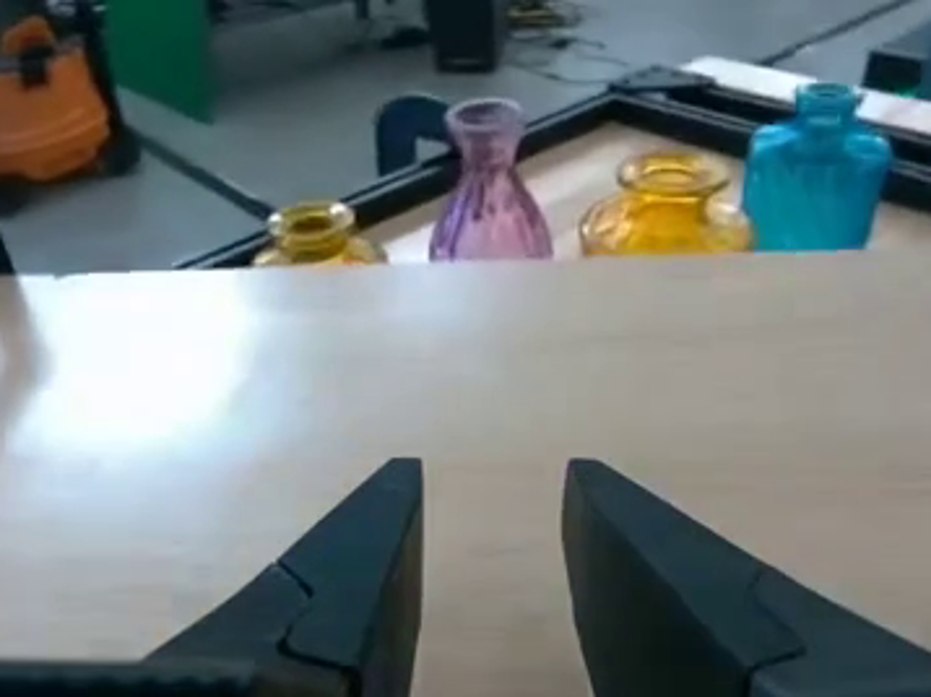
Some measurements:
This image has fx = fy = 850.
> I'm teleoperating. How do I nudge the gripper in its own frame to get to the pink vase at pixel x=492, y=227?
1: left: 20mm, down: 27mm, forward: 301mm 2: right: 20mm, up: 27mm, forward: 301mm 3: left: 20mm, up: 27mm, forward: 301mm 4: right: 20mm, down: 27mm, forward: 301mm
4: right: 20mm, down: 27mm, forward: 301mm
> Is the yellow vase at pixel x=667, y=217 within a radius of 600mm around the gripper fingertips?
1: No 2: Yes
2: Yes
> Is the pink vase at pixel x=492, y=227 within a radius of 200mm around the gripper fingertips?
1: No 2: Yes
1: No
